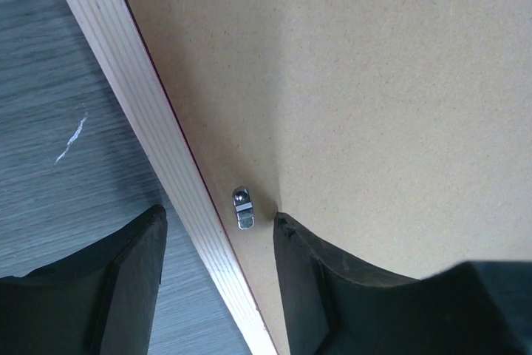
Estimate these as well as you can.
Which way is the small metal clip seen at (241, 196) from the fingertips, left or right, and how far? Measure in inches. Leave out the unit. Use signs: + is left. -0.4
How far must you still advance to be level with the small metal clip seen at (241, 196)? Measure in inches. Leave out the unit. 0.5
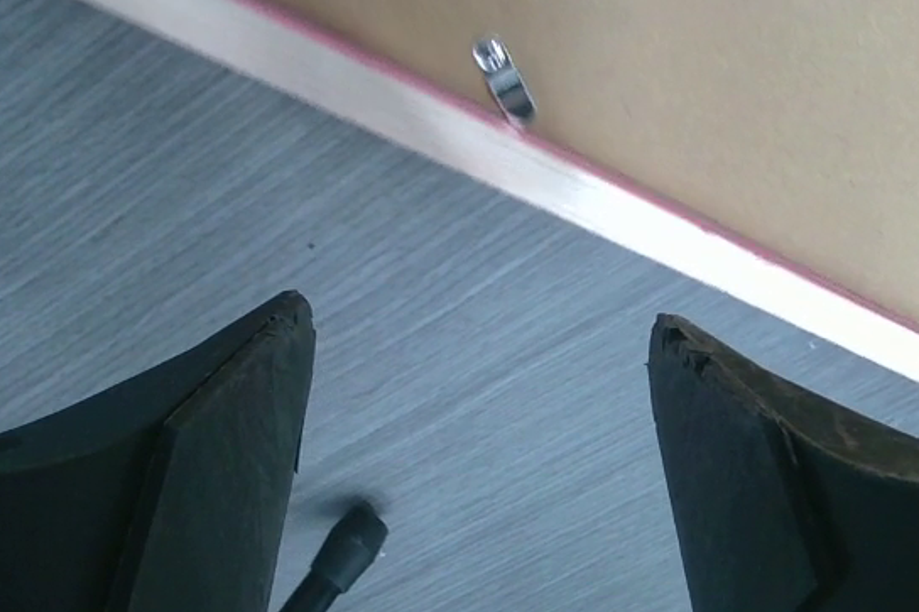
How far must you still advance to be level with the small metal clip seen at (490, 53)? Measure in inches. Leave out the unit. 2.8
